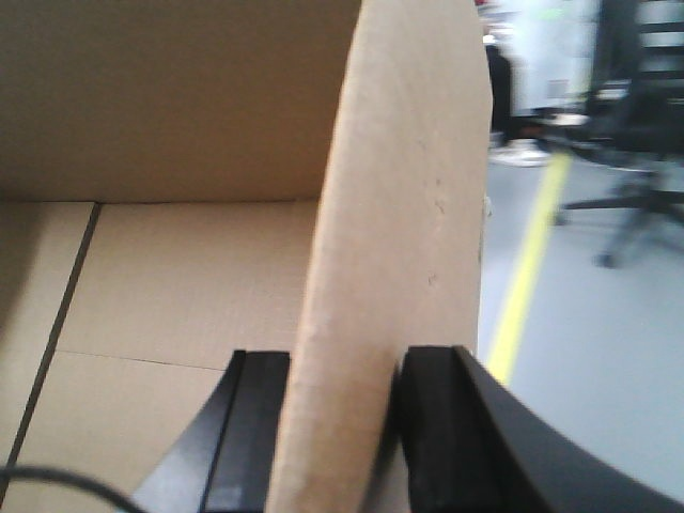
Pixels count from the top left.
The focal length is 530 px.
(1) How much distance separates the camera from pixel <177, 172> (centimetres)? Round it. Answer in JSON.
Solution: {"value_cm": 33}
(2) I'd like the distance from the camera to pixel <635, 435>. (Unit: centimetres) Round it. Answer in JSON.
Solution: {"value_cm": 138}
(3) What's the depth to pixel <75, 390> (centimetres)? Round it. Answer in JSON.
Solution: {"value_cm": 37}
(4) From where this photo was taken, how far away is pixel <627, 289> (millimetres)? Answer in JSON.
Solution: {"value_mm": 1826}
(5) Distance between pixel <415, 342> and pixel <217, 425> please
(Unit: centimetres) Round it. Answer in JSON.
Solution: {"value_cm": 5}
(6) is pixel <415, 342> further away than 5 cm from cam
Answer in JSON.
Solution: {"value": true}
